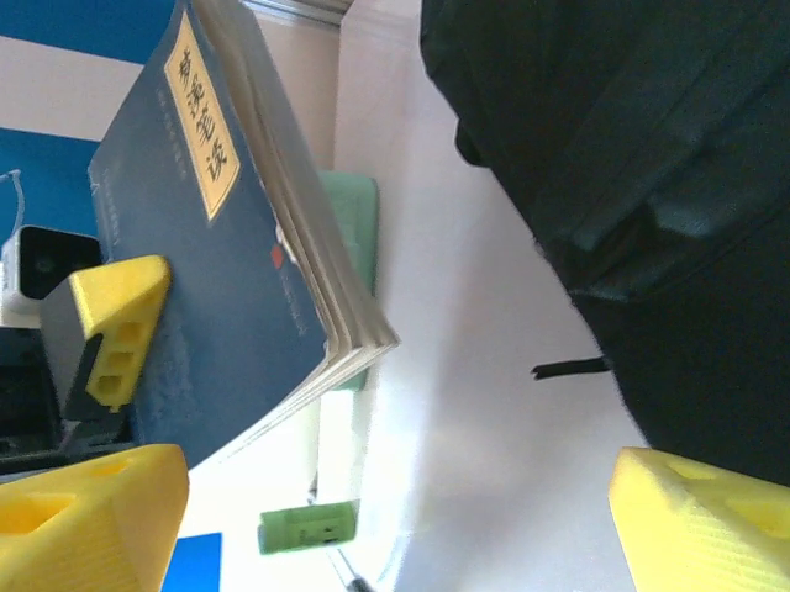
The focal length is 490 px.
Suppose two grippers wait at opposite side edges of the image. Which one, right or left, has the shorter reach to the book at pixel x=210, y=271? -> left
In a left-to-right mirrored copy of this picture, which half holds the book at pixel x=210, y=271: left or right? -> right
